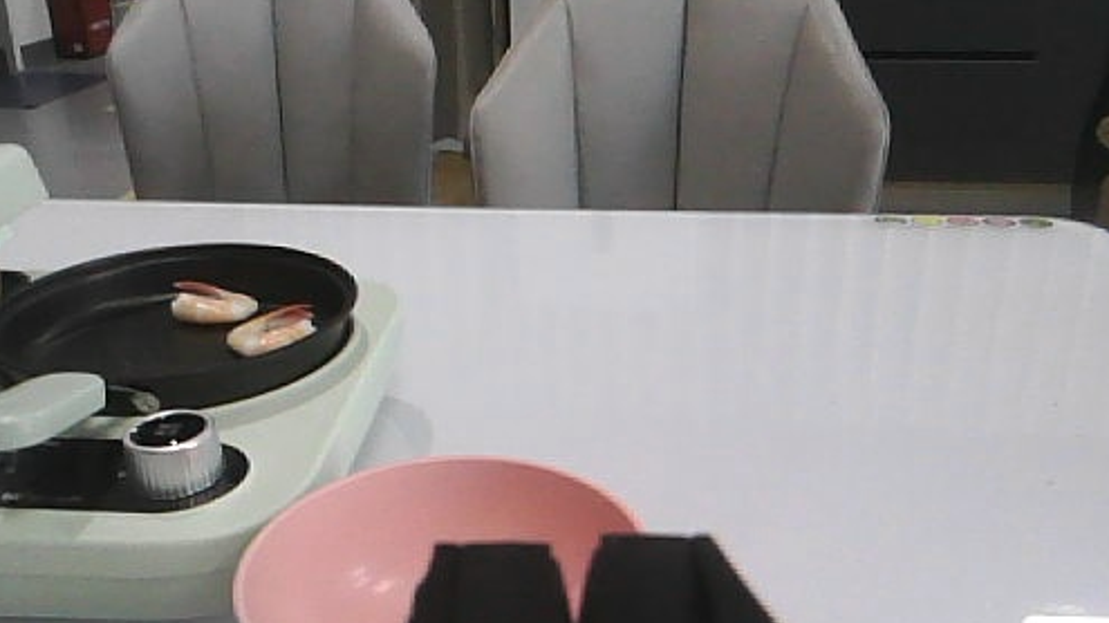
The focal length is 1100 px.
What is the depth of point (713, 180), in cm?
133.9
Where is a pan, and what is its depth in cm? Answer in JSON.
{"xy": [99, 319], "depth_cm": 55.0}
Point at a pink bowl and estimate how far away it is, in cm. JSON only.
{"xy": [328, 577], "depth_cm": 37.5}
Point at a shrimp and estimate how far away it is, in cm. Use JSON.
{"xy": [204, 303], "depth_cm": 55.1}
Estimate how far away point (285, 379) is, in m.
0.469
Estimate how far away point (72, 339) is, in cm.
53.1
